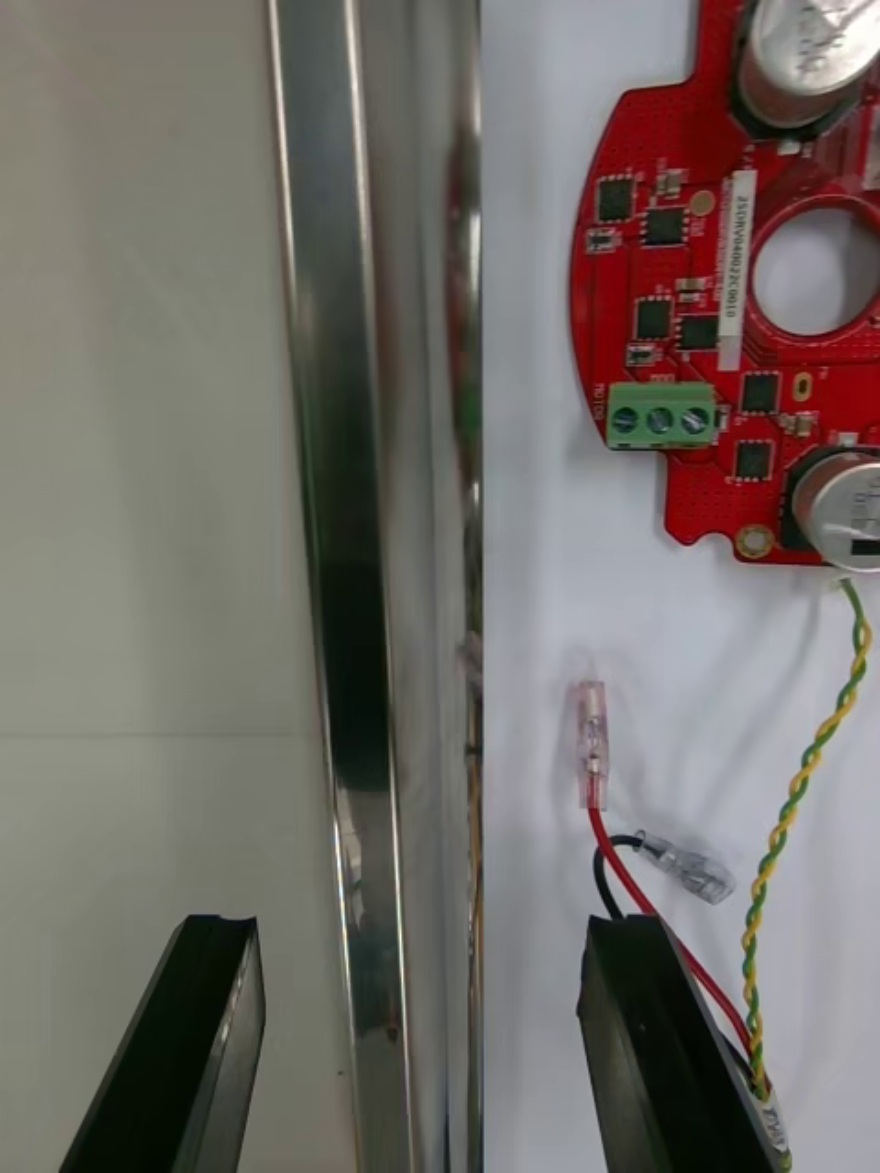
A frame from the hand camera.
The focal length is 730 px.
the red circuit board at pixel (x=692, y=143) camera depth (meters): 0.107
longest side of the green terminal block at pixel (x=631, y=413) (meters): 0.015
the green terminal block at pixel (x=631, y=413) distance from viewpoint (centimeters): 10.7
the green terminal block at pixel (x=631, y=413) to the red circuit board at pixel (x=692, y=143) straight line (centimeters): 4.1
